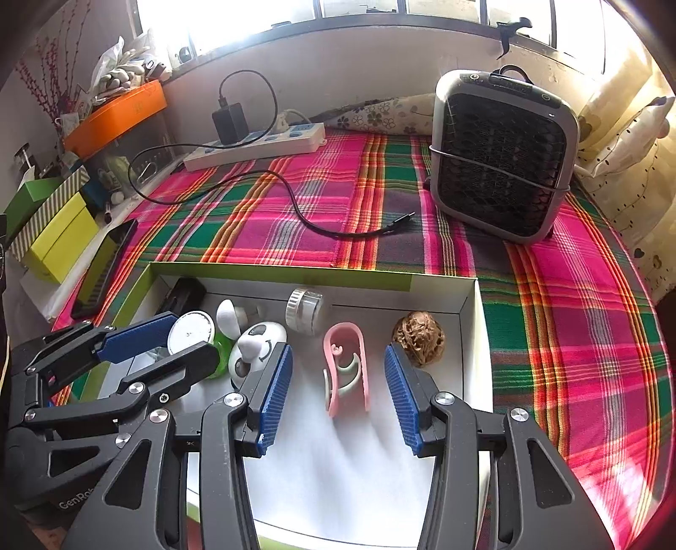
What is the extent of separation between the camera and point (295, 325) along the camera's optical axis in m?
0.14

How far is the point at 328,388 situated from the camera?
12.2 cm

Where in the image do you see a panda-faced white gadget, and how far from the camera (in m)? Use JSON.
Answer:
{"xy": [254, 345], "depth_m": 0.130}

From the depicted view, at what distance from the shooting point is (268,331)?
0.457 feet

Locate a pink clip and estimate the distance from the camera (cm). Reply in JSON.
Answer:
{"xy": [344, 368], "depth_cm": 12.8}

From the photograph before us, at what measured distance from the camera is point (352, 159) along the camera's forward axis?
30.8cm

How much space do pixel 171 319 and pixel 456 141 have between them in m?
0.23

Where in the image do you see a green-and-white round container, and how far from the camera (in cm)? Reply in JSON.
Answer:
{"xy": [192, 334], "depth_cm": 13.0}

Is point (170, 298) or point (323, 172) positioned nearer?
point (170, 298)

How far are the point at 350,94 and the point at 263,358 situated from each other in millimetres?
438

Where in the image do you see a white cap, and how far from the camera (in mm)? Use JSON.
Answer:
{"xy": [305, 309], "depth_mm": 140}

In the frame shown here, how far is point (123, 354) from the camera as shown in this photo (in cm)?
10.8

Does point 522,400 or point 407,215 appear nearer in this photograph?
point 522,400

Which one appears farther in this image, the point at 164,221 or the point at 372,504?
the point at 164,221

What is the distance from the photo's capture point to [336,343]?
0.14 meters

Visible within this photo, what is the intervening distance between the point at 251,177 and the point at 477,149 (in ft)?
0.89

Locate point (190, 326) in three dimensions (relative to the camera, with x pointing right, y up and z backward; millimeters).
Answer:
(-85, -25, -134)

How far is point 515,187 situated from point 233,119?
0.40m

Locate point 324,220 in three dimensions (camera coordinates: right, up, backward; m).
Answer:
(-0.011, 0.057, -0.228)

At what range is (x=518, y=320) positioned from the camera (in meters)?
0.14

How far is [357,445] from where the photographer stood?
0.374 ft

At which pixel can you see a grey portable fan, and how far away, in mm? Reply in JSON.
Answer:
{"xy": [503, 157], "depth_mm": 141}
